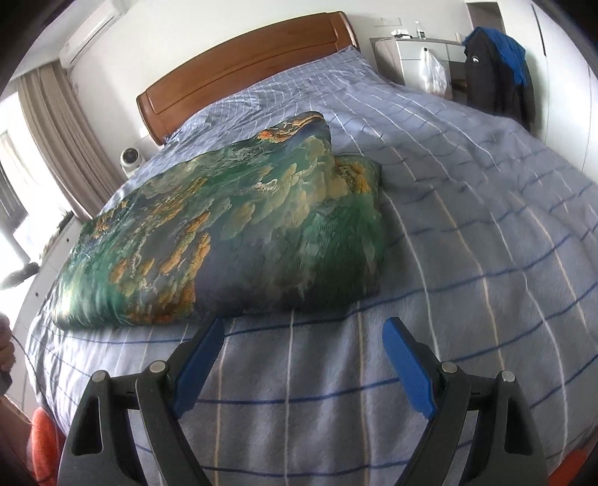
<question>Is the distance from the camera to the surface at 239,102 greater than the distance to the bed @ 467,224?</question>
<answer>Yep</answer>
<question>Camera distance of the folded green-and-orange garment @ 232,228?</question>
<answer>15.4 centimeters, roughly.</answer>
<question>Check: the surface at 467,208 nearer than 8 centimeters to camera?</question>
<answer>Nope</answer>
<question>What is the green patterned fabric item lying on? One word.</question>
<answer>Bed</answer>
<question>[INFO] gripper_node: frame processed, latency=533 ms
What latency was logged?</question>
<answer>The logged latency was 533 ms.</answer>
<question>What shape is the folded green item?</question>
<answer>Roughly rectangular</answer>
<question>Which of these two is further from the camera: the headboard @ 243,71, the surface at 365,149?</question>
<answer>The headboard @ 243,71, it's more distant.</answer>
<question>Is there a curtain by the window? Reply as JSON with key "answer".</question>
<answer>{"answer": "yes"}</answer>
